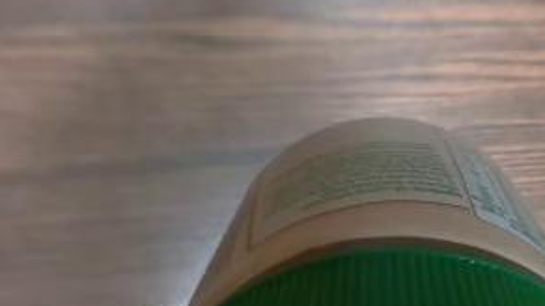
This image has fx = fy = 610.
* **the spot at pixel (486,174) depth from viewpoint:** 107 mm.
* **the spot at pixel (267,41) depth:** 329 mm.
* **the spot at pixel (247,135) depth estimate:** 345 mm.
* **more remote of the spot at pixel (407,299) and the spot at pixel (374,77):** The spot at pixel (374,77).
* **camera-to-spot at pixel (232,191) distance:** 355 mm.
